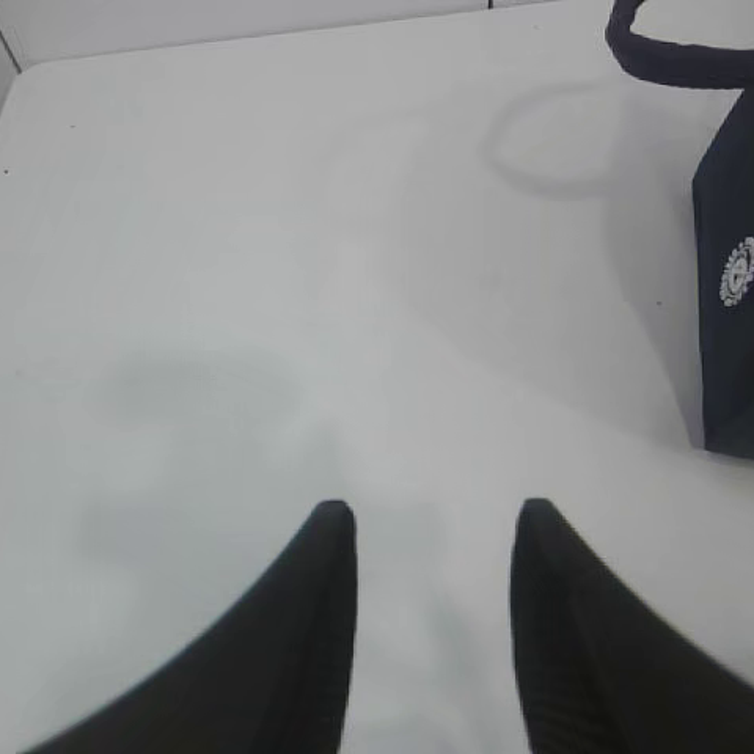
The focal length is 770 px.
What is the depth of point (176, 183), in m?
0.55
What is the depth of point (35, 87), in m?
0.62
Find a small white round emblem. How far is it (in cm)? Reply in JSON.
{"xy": [740, 267], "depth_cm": 37.0}
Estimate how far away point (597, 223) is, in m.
0.50
